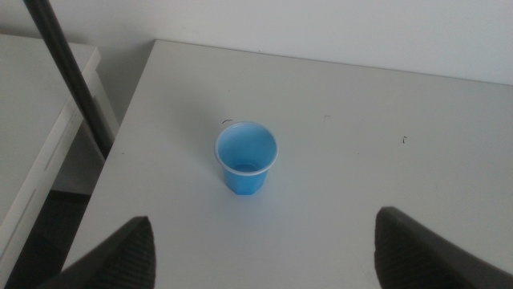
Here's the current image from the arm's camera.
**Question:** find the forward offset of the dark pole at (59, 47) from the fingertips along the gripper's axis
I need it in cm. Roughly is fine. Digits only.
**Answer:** 27

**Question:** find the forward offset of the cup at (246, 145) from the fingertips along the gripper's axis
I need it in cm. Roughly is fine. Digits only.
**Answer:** 32

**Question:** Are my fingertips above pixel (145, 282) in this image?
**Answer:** yes

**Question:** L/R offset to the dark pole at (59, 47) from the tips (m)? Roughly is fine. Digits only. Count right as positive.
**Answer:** -0.20

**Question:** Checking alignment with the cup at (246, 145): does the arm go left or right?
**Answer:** left

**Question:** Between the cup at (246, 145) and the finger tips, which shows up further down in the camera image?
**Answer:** the finger tips

